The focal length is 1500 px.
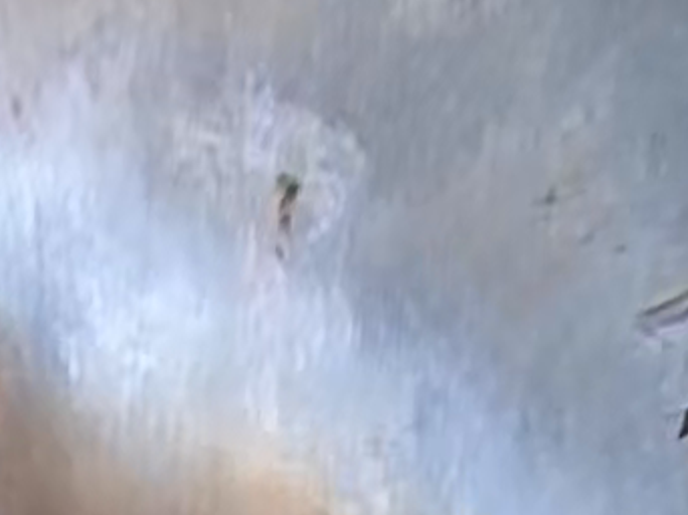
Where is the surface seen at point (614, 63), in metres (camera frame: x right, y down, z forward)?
(0.120, -0.086, 0.701)

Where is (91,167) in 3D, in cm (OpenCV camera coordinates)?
(-16.1, -5.8, 95.9)

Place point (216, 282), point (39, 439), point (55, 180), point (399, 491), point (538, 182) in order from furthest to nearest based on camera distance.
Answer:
point (39, 439)
point (55, 180)
point (216, 282)
point (399, 491)
point (538, 182)

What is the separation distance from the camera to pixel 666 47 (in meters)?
0.68

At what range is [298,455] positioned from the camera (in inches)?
34.08

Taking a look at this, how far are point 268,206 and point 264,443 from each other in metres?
0.14

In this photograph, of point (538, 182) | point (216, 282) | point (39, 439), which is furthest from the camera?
point (39, 439)

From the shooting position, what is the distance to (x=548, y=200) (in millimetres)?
722

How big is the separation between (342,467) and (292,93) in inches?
8.22

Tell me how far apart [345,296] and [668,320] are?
209 mm

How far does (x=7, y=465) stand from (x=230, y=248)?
0.41m

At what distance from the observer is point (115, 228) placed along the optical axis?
0.96 m

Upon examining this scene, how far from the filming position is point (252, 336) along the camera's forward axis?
0.88m

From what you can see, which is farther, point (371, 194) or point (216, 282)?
point (216, 282)

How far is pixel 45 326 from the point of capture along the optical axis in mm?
1067

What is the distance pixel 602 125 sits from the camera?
2.304ft

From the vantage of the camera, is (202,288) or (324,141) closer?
(324,141)

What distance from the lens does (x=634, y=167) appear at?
0.68 meters

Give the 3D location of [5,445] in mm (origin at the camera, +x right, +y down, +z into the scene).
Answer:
(-272, 151, 1184)

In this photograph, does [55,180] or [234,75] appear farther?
[55,180]

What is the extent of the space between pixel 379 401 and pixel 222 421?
0.14 metres

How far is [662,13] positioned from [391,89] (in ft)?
0.52

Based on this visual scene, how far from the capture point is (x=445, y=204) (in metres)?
0.77
